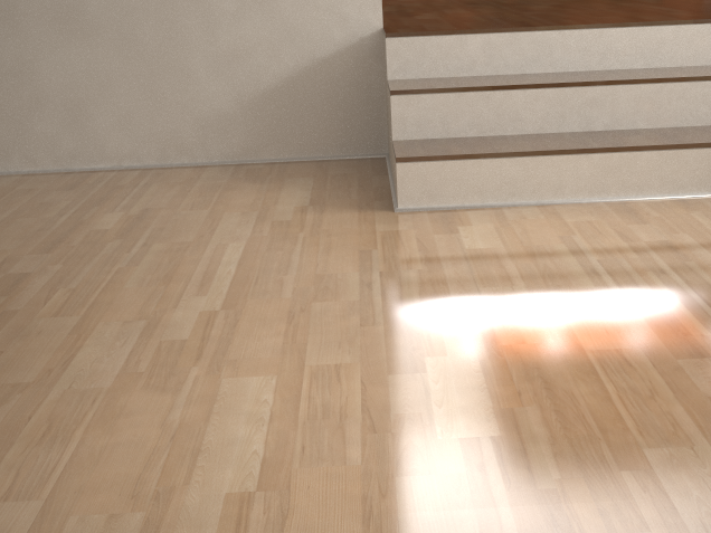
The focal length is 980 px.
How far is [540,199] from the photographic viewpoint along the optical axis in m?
2.70

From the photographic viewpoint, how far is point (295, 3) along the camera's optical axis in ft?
10.7

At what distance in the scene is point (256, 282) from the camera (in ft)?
7.24

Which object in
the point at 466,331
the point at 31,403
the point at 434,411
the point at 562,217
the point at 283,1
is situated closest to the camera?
the point at 434,411

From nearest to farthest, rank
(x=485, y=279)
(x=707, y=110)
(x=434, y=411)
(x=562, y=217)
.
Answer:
1. (x=434, y=411)
2. (x=485, y=279)
3. (x=562, y=217)
4. (x=707, y=110)

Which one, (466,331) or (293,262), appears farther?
(293,262)

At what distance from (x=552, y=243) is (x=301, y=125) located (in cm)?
129

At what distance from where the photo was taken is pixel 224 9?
10.7ft

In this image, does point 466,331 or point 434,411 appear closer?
point 434,411

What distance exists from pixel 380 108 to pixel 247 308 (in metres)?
1.49

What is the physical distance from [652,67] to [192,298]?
176cm

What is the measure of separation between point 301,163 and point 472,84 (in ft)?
2.43

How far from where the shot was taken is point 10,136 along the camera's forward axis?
3.40 m

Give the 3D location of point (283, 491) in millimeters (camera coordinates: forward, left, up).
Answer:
(1389, 95, -290)

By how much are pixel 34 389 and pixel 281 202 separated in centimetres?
124

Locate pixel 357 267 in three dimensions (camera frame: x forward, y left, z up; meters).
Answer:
(2.26, 0.00, 0.00)

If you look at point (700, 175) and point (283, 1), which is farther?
point (283, 1)

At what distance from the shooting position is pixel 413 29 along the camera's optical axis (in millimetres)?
3145

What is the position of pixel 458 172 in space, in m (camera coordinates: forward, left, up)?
(2.68, -0.28, 0.25)

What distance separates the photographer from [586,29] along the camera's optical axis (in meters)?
3.04

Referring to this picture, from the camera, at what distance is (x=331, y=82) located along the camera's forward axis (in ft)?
11.0

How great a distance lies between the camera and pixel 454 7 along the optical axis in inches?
169

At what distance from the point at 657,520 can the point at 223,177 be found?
86.6 inches
